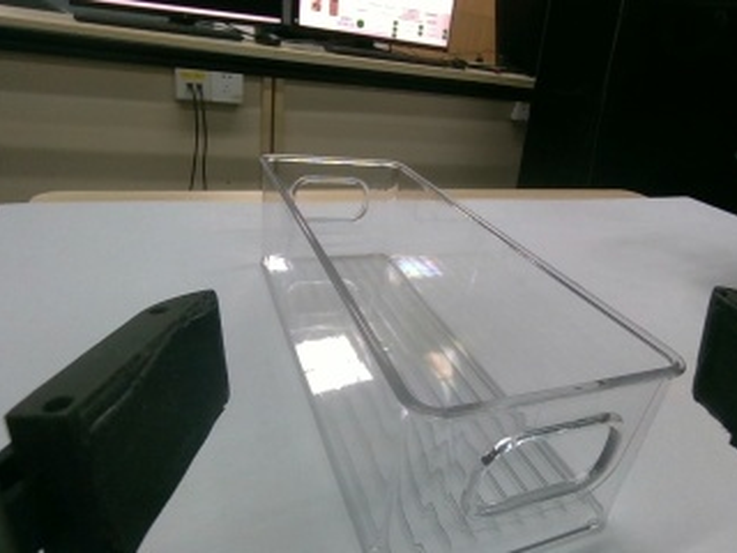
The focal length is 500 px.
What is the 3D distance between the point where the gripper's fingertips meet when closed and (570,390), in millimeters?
51

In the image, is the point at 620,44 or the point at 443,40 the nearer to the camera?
the point at 620,44

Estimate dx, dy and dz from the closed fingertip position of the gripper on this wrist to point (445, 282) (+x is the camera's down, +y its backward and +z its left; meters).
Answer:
(-0.004, -0.185, -0.028)

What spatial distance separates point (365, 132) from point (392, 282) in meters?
1.412

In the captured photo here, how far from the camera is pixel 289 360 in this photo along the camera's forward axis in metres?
0.262

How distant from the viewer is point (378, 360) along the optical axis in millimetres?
136

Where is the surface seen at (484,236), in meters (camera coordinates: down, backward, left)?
(-0.021, -0.252, -0.060)

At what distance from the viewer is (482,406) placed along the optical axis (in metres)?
0.124

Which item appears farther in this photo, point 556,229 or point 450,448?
point 556,229

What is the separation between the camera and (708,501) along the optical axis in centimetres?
19.6

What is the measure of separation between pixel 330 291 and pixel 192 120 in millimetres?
1384

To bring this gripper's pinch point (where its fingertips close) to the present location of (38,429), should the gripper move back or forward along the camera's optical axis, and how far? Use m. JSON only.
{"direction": "back", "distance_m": 0.053}

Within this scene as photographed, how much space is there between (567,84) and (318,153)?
798 mm

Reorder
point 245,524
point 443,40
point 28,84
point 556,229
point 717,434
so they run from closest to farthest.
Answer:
point 245,524, point 717,434, point 556,229, point 28,84, point 443,40

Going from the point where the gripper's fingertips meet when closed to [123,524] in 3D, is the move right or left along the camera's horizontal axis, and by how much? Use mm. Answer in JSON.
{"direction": "left", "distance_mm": 51}

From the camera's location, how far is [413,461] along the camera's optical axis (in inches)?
5.06

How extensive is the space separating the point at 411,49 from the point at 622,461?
200.4cm

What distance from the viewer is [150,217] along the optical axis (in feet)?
1.369

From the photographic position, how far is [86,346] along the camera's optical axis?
26.1 centimetres

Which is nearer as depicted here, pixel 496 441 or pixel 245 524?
pixel 496 441

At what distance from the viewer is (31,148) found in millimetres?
1297

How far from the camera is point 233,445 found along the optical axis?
20.9 centimetres

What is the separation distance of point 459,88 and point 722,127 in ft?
2.502

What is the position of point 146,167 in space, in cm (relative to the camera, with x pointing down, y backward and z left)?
(-30.0, -142.0, 60.4)

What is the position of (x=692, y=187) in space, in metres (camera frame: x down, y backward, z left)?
(-0.269, -1.429, -0.982)

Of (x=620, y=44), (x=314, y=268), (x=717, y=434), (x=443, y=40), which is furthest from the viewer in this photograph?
(x=443, y=40)

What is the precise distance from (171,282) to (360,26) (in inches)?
68.75
